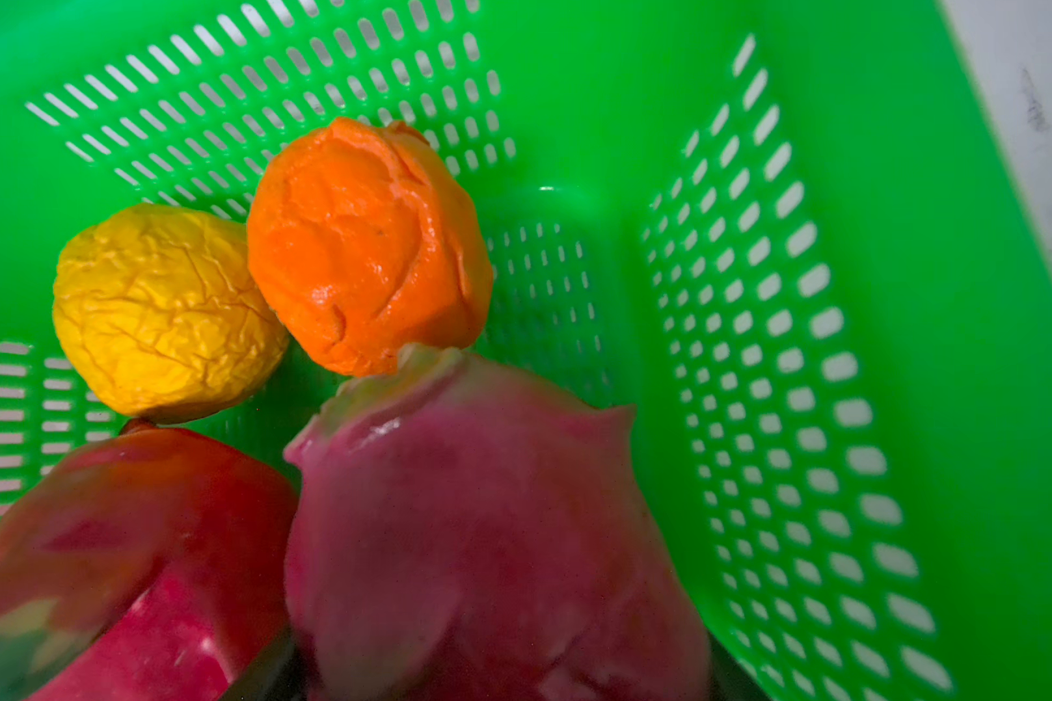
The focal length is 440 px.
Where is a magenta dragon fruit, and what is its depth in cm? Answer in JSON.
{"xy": [494, 617], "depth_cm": 6.1}
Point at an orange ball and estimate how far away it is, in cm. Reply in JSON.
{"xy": [368, 251], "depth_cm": 11.0}
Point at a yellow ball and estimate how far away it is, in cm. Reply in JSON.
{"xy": [173, 338], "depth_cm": 13.1}
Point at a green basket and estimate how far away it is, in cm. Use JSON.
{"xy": [767, 259], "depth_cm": 8.7}
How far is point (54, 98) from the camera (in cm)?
12.3
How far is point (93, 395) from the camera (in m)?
0.168
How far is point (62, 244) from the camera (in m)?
0.152
